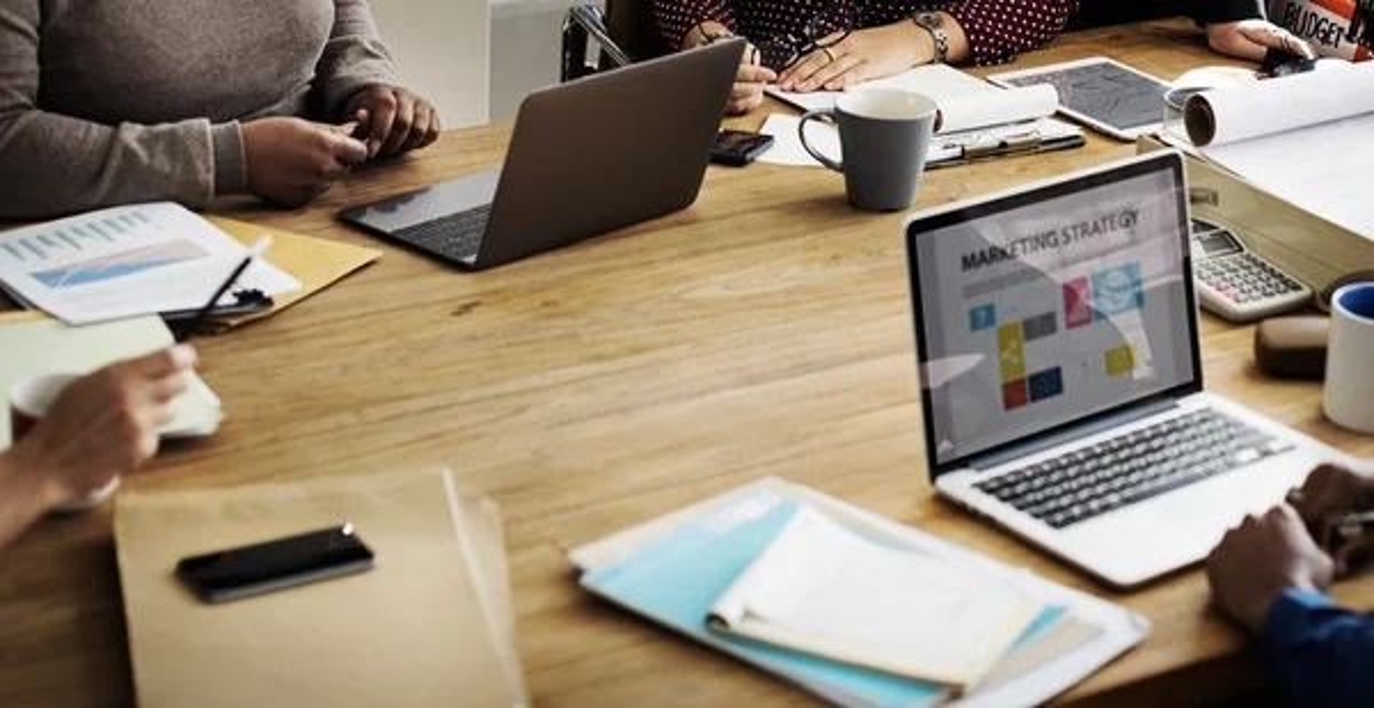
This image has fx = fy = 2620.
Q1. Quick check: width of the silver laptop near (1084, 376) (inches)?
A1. 13.0 inches.

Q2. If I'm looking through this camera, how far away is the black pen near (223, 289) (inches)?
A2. 82.9 inches.

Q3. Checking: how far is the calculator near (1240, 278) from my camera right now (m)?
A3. 2.420 metres.

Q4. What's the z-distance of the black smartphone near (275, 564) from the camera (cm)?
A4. 188.9 centimetres.

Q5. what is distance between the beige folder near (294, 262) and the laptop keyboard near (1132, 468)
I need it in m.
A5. 0.807 metres.

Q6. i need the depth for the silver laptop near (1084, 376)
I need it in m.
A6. 2.117 metres.

